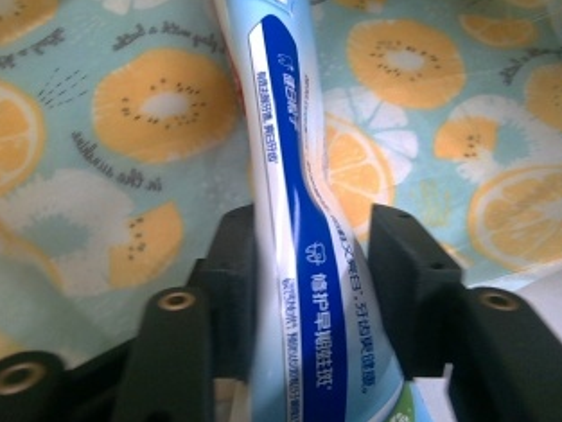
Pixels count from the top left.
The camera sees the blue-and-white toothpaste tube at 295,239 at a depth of 7.9cm.
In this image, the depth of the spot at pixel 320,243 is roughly 8.0cm.
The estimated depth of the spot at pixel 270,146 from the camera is 8.3cm.
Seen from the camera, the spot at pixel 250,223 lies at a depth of 8.8cm.
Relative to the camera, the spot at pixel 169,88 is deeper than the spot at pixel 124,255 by 2.3cm.
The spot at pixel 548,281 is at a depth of 13.0cm.
